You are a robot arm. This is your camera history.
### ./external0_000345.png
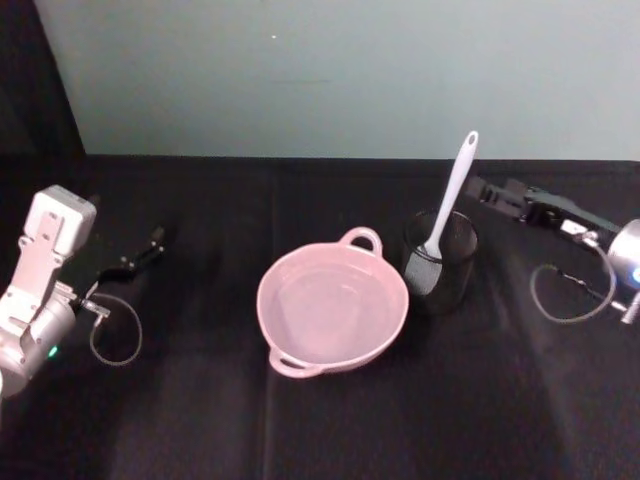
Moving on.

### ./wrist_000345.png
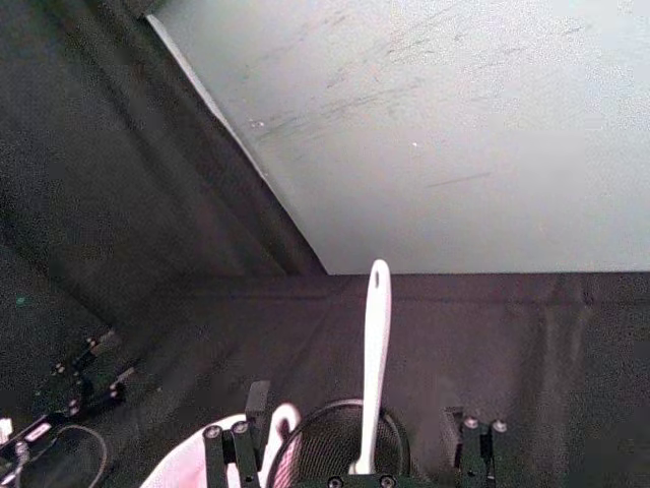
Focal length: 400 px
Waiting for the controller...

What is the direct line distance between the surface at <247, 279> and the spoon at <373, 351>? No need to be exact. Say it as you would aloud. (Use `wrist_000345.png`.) five hundred thirty-three millimetres
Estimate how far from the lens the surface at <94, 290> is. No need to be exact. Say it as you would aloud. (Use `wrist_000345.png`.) eight hundred seventy-four millimetres
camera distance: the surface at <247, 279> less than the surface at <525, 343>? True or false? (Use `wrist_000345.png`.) false
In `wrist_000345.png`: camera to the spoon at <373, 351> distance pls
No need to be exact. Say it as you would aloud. two hundred twenty-two millimetres
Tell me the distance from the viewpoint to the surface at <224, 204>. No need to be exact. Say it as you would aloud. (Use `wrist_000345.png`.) nine hundred ninety millimetres
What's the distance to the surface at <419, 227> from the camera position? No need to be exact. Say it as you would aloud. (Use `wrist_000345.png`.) eight hundred fifty millimetres
